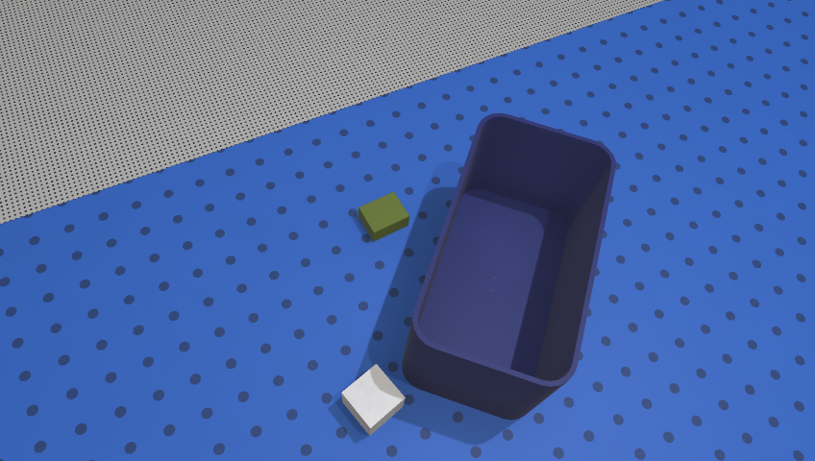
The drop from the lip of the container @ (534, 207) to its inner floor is 9.8 centimetres.
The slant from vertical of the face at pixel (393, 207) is 90°.
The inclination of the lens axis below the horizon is 62°.
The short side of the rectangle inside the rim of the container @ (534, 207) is 9.4 centimetres.
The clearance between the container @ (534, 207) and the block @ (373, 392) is 1.5 centimetres.
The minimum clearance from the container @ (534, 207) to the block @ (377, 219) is 3.1 centimetres.
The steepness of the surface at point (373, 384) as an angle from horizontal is 0°.
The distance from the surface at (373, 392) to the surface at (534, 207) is 21.4 centimetres.
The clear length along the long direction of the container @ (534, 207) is 17.7 centimetres.
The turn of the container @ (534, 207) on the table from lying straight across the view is 72°.
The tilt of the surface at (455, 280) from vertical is 90°.
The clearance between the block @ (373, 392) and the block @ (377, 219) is 10.9 centimetres.
